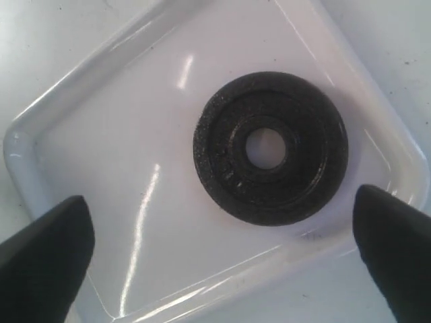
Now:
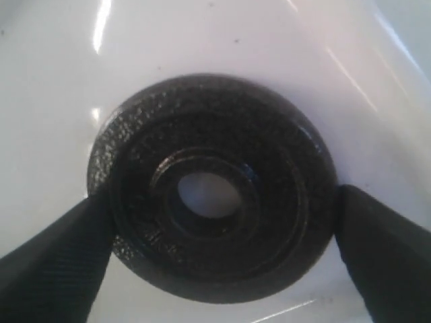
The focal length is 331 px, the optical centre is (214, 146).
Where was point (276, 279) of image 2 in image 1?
[274, 211]
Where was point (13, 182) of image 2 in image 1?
[130, 153]
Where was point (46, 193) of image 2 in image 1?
[147, 161]
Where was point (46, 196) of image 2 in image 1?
[146, 164]
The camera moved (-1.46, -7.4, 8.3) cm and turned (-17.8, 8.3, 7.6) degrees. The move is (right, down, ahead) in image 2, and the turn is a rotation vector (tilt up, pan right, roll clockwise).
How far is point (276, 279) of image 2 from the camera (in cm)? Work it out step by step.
Match in image 1: (274, 211)
Lens distortion: small
Without the rotation = (274, 211) rotated by (17.8, -8.3, -7.6) degrees = (226, 102)
Shift in y = 102 − 279 = -177 px
Pixels from centre = 102 − 146 = -44 px
Depth = (focal length × move down − pixels from centre × move ahead) ÷ shift = (331 × (-7.4) − (-44) × 8.3) ÷ (-177) = (-2449.4 − (-365.2)) ÷ (-177) = -2084.2 ÷ (-177) = 11.8 cm
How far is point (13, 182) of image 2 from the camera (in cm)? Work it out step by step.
Match in image 1: (130, 153)
Lens distortion: small
Without the rotation = (130, 153) rotated by (17.8, -8.3, -7.6) degrees = (67, 61)
Shift in y = 61 − 182 = -121 px
Pixels from centre = 61 − 146 = -85 px
Depth = (focal length × move down − pixels from centre × move ahead) ÷ shift = (331 × (-7.4) − (-85) × 8.3) ÷ (-121) = (-2449.4 − (-705.5)) ÷ (-121) = -1743.9 ÷ (-121) = 14.4 cm
